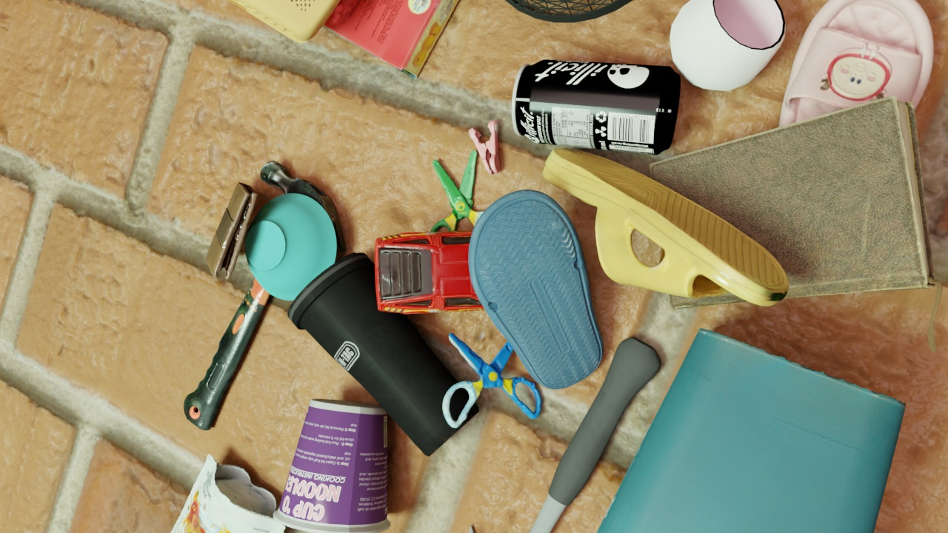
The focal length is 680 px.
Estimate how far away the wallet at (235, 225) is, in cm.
75.8
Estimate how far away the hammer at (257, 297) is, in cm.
81.1
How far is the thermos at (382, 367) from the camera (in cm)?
71.2
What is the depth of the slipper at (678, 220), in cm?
59.4
